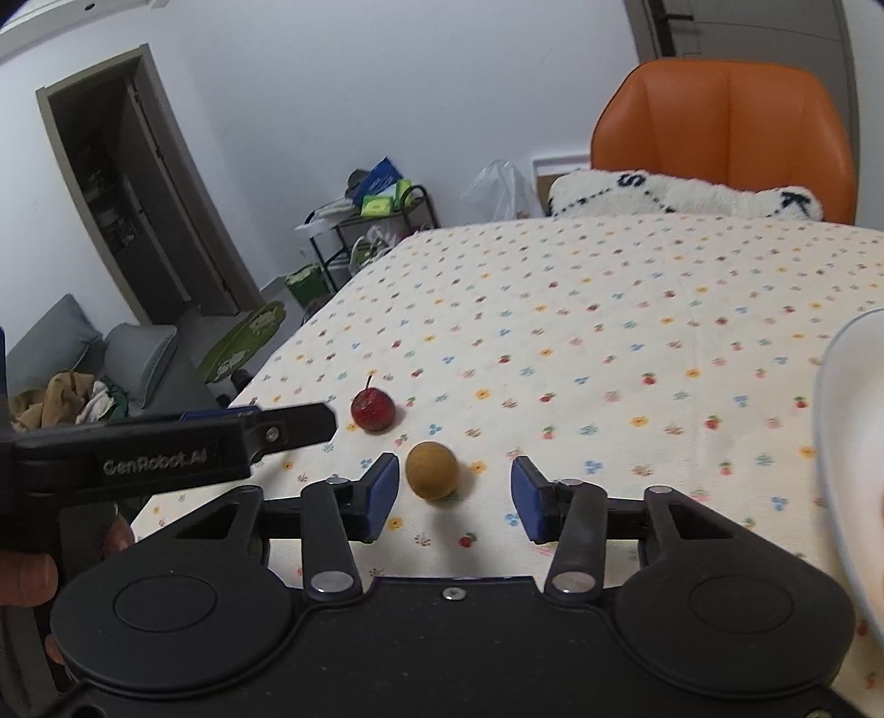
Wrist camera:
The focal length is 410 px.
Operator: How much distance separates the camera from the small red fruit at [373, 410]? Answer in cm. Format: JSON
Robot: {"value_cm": 23}
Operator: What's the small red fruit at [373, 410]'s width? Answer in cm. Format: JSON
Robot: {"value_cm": 3}
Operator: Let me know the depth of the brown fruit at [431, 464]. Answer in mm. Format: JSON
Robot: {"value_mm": 178}
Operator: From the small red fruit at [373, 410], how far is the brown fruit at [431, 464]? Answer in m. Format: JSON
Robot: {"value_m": 0.07}
